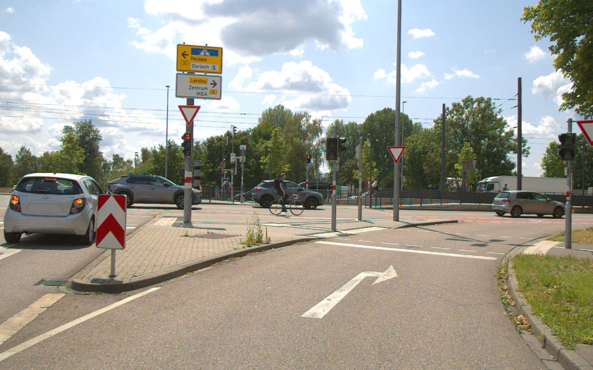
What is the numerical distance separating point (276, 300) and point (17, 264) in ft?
16.4

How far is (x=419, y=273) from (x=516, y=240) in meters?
8.86

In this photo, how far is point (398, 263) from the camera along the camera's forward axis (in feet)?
36.7

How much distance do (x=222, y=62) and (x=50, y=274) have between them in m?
12.7

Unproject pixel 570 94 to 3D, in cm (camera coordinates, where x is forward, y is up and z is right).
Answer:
(1816, 296, 943)

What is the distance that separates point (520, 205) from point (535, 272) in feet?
71.2

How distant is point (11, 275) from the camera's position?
8.21 m

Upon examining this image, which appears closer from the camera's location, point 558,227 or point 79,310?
point 79,310

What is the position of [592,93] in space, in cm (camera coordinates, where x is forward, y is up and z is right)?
(1786, 296, 1002)

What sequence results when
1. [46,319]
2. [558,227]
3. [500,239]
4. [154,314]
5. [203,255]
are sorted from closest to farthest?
[46,319] < [154,314] < [203,255] < [500,239] < [558,227]

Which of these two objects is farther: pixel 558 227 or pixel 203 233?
pixel 558 227

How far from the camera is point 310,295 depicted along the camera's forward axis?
25.0 feet

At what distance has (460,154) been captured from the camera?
6981 cm

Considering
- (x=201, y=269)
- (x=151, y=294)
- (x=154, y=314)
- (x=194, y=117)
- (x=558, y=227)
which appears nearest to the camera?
(x=154, y=314)

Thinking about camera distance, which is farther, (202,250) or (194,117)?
(194,117)

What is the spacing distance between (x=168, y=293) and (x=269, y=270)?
2.57 meters

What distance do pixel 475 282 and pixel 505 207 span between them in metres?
22.1

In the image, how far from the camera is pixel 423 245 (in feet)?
49.4

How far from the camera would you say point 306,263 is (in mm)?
10670

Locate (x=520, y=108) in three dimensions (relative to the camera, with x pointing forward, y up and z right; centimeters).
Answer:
(3716, 513, 1578)

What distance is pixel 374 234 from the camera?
17506 mm

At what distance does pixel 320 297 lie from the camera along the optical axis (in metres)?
7.48

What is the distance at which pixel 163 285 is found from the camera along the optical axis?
805 centimetres
